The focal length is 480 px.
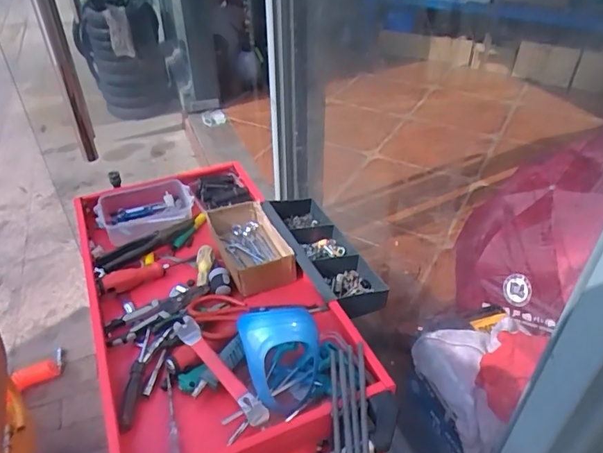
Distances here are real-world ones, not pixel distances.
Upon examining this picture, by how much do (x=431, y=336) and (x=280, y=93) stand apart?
776 mm

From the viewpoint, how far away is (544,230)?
117.8 centimetres

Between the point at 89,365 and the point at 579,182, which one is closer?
the point at 579,182

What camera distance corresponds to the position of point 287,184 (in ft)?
4.632

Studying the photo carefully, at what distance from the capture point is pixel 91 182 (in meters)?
2.196

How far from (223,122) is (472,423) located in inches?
81.63

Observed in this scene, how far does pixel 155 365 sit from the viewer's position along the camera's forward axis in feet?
2.280

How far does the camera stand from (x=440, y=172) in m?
2.010

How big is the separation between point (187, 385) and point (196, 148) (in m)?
1.865

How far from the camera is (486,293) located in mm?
1273

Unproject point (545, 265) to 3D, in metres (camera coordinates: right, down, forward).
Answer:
(0.594, 0.094, 1.175)

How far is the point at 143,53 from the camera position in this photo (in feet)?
8.099

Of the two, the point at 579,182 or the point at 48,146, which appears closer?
the point at 579,182

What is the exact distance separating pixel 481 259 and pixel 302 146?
58.1cm

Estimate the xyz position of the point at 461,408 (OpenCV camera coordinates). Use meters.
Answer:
(0.280, 0.319, 0.845)

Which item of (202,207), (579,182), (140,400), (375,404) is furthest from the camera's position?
(579,182)

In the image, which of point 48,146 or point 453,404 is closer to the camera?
point 453,404

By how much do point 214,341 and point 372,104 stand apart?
2.047m

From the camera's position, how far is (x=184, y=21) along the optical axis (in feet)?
8.451

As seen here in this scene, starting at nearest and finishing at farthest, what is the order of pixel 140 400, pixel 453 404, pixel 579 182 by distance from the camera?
1. pixel 140 400
2. pixel 453 404
3. pixel 579 182

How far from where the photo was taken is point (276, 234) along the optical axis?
3.004 feet

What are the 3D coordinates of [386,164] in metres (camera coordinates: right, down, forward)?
(0.378, -0.277, 2.136)

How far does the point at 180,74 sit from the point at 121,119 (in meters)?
0.418
